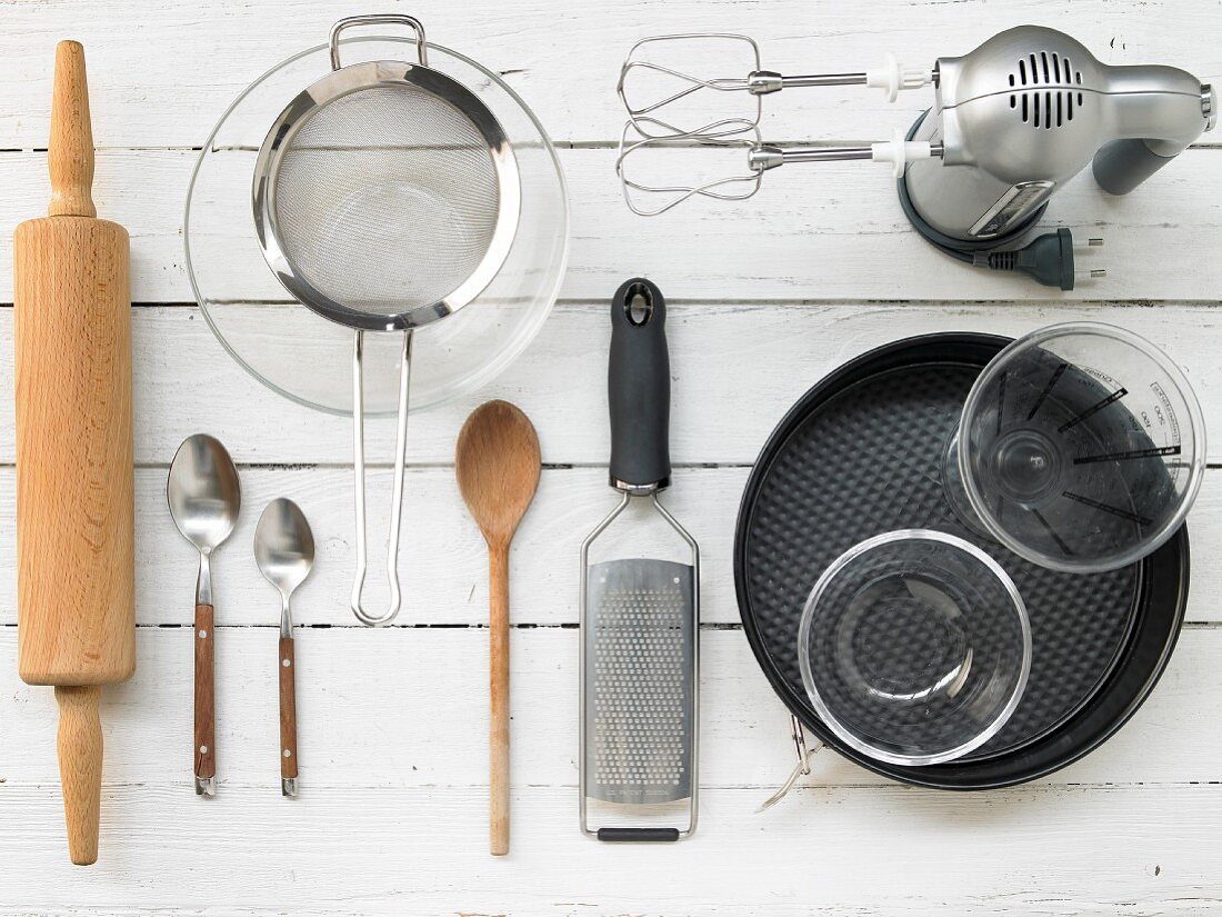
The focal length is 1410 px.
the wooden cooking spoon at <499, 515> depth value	832 millimeters
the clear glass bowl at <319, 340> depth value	801 millimeters
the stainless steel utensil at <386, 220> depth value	783 millimeters
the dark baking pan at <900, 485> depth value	818 millimeters
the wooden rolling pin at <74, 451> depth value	806 millimeters
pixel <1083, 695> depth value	825 millimeters
